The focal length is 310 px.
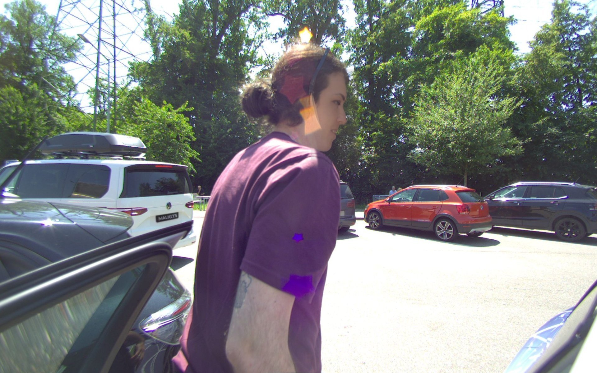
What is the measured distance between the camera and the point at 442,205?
843 centimetres

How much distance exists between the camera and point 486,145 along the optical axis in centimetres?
1595

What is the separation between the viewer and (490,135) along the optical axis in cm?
1528

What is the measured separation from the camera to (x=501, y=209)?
969 centimetres

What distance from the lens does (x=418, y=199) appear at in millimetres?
9112

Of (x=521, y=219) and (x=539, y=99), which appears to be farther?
(x=539, y=99)

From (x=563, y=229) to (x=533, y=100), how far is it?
16.6 meters

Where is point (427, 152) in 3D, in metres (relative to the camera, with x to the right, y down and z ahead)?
(7.61, -1.66, 17.72)

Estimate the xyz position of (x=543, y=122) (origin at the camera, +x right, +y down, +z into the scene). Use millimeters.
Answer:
(15809, -3672, 19575)

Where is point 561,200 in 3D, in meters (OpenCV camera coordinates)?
(7.35, 0.46, 8.50)

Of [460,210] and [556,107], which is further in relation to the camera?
[556,107]

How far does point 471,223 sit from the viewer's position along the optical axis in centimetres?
792

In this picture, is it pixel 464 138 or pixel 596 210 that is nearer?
pixel 596 210

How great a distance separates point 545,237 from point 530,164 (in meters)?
17.6

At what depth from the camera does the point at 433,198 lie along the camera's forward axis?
8.73 meters

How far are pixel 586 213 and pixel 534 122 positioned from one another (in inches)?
591

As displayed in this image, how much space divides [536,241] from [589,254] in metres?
1.47

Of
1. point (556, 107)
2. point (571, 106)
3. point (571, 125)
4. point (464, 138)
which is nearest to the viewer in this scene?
point (464, 138)

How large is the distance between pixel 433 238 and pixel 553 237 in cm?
377

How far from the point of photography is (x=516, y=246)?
7538 mm

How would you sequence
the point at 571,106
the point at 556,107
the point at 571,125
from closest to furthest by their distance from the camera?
the point at 571,125, the point at 556,107, the point at 571,106

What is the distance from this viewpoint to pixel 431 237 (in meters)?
8.53

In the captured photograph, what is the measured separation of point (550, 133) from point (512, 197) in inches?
550
